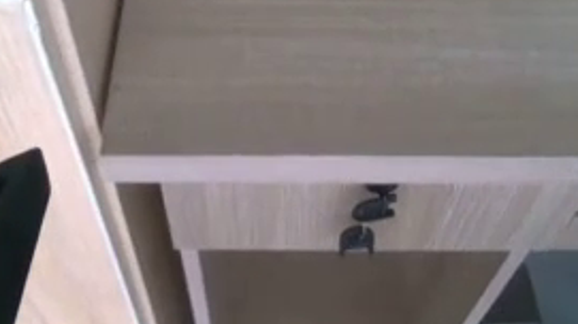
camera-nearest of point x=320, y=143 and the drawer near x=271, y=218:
Point x=320, y=143
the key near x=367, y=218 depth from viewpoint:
46.1 centimetres
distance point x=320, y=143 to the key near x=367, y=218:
7.0 centimetres
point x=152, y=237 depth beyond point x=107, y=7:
14.6 centimetres
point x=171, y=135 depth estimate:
41.9 centimetres
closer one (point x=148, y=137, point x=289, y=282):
Point x=148, y=137
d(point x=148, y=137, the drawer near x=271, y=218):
11.5 centimetres
